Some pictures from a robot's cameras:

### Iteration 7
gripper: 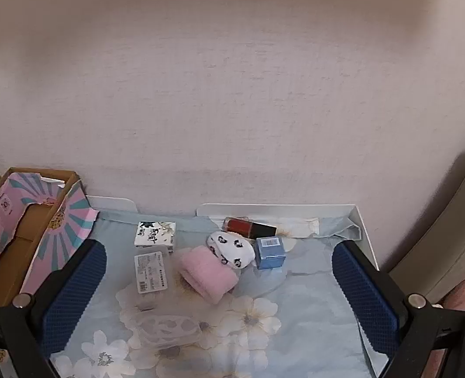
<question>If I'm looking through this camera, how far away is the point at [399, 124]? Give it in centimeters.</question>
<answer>~30.7 cm.</answer>
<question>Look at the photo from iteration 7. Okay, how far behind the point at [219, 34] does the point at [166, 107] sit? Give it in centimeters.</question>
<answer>~6.6 cm.</answer>
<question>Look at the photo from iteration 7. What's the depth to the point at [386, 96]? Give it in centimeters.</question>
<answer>~28.4 cm.</answer>

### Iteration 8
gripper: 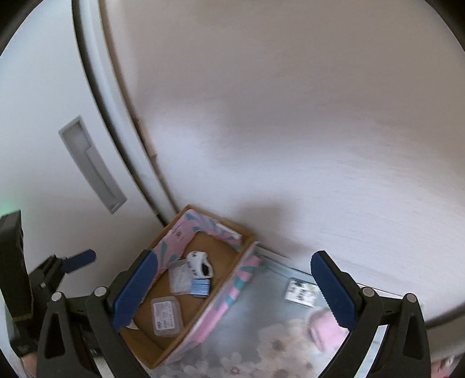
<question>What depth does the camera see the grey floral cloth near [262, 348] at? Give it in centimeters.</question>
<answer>~24.0 cm.</answer>
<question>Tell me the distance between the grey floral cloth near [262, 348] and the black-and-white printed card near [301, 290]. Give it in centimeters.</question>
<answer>~14.0 cm.</answer>
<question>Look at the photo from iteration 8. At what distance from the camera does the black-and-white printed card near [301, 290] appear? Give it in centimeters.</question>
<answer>~30.5 cm.</answer>

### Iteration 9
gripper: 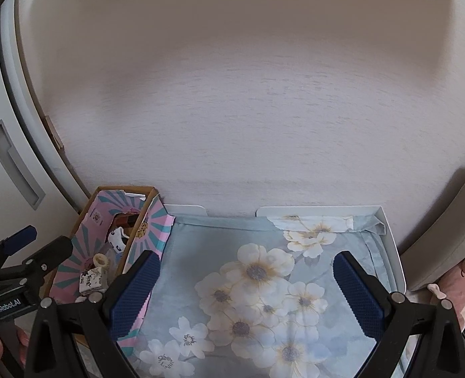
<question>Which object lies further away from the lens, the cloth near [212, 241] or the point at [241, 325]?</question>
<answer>The cloth near [212, 241].</answer>
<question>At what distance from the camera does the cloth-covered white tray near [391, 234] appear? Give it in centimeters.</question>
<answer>~30.3 cm.</answer>
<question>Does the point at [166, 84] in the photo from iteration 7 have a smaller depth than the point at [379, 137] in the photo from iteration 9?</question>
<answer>No.</answer>
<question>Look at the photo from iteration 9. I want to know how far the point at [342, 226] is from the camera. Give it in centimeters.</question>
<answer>~35.6 cm.</answer>
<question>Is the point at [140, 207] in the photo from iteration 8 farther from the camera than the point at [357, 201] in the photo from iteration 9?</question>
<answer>Yes.</answer>
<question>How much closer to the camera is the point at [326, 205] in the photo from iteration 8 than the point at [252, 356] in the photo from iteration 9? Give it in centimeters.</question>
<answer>3.0 cm.</answer>
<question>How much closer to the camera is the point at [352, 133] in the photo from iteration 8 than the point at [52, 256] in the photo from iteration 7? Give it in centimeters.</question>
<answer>18.3 cm.</answer>
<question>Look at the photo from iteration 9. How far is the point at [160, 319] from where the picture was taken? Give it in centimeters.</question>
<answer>~28.3 cm.</answer>
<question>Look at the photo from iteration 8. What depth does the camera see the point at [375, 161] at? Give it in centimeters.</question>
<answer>~13.1 cm.</answer>
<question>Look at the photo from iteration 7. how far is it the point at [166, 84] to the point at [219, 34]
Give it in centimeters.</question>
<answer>~8.8 cm.</answer>
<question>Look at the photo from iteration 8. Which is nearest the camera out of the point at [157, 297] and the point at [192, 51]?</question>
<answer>The point at [192, 51].</answer>
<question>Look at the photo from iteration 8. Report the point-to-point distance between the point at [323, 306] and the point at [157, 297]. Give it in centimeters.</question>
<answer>~36.2 cm.</answer>
